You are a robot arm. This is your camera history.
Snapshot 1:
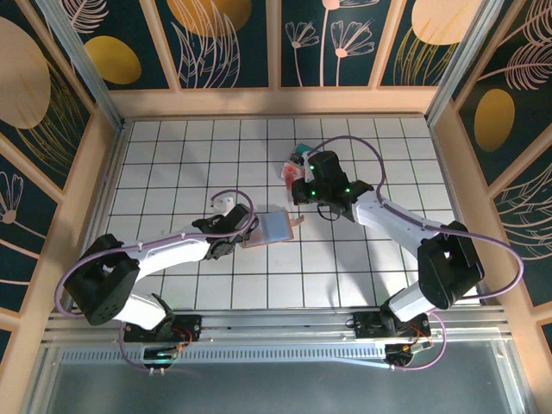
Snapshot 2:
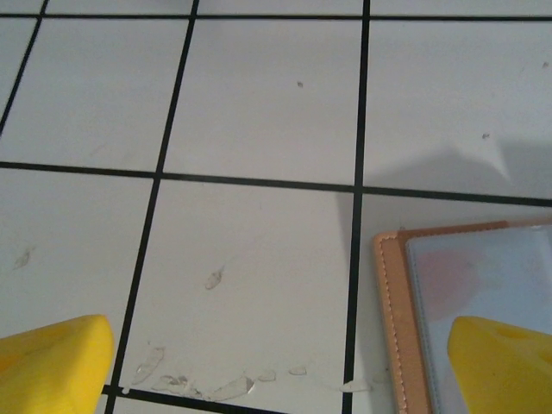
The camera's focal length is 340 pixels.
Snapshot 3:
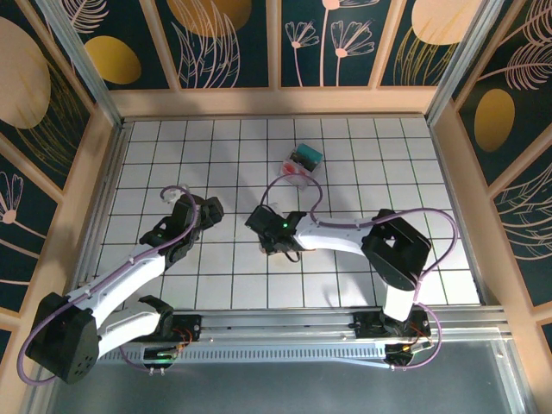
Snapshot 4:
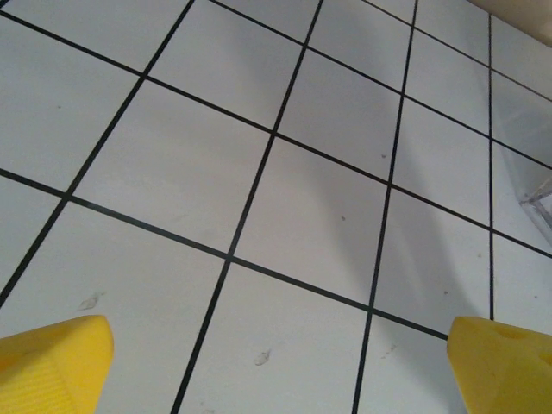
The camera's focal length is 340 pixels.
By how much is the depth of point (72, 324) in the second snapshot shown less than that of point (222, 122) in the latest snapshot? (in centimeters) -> 15.9 centimeters.
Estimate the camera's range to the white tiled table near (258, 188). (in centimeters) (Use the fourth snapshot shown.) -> About 23.3 centimeters.
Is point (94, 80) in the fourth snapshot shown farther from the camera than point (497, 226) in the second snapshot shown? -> Yes.
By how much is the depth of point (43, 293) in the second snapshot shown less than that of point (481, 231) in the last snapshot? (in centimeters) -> 11.8 centimeters.
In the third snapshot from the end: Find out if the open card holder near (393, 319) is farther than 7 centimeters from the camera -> Yes.
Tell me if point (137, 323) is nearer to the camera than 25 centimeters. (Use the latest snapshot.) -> Yes.
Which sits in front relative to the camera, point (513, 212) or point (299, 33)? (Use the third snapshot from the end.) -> Point (513, 212).
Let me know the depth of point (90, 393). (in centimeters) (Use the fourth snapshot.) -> About 8.5 centimeters.
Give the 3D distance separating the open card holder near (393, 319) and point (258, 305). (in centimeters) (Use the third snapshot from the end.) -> About 5.8 centimeters.
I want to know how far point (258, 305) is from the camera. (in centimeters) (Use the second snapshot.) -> About 15.1 centimeters.
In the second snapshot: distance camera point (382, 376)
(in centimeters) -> About 13.8 centimeters.
